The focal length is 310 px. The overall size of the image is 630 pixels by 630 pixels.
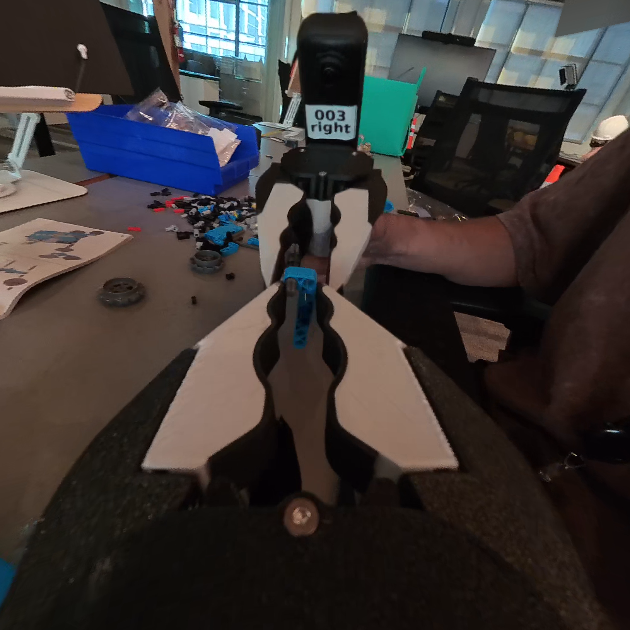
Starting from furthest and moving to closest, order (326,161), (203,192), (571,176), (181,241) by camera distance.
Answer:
(203,192) > (181,241) > (571,176) > (326,161)

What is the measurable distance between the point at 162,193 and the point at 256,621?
624mm

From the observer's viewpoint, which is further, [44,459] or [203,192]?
[203,192]

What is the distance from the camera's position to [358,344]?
97mm

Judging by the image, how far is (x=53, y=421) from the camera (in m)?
0.19

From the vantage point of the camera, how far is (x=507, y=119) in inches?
48.19

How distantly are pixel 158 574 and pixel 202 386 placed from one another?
4.1cm

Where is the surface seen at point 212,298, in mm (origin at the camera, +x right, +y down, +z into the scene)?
(-109, -19, 324)

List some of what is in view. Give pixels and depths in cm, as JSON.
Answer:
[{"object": "open booklet", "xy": [7, 265], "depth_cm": 28.9}, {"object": "bare forearm", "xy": [449, 247], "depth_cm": 35.2}, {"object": "blue bin", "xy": [159, 157], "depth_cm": 54.7}]

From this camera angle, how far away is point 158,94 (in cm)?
63.4

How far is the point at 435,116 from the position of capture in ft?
9.66

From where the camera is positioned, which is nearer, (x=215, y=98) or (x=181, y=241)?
(x=181, y=241)

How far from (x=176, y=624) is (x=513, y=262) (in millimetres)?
416

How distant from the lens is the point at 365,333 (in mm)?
101

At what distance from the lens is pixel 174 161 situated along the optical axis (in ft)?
1.80

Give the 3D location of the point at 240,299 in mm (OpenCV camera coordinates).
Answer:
(-81, -17, 330)

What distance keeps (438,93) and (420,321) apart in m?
3.44

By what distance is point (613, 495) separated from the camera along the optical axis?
0.22 m
